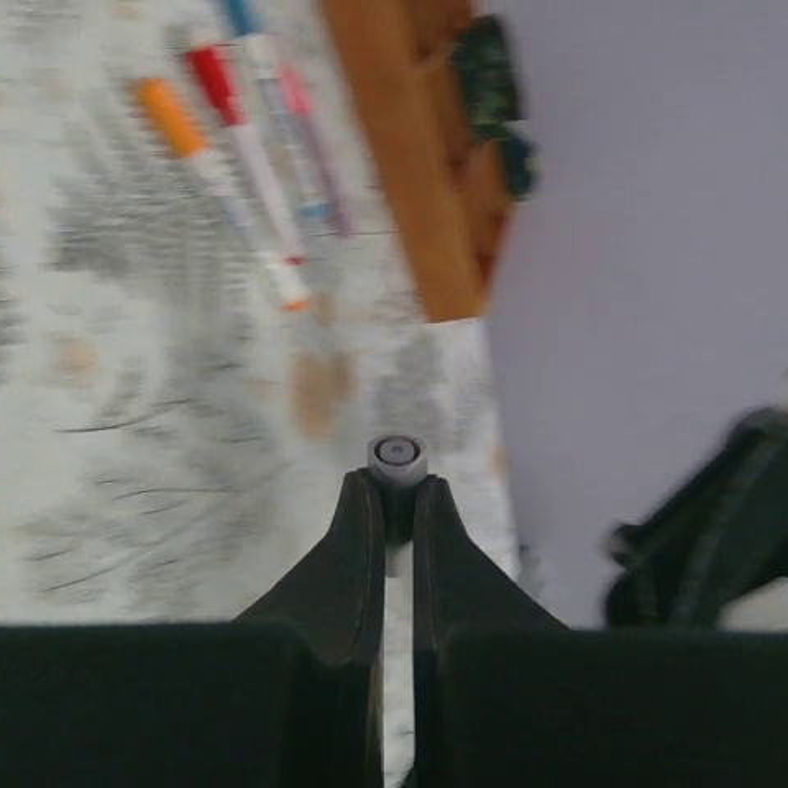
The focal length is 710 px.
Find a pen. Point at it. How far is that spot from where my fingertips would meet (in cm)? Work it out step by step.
Where the fingertips would meet: at (406, 490), depth: about 14.9 cm
Pen: at (160, 102), depth: about 27.1 cm
Ahead = object depth - fingertip depth = 27.1 - 14.9 = 12.2 cm
Right of the fingertips: about -9.7 cm
Down from the fingertips: about -13.4 cm
Straight-line distance = sqrt(ahead^2 + right^2 + down^2) = sqrt(12.2^2 + (-9.7)^2 + (-13.4)^2) = 20.6 cm
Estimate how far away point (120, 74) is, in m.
0.26
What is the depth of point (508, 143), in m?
0.66
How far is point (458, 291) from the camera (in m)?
0.53
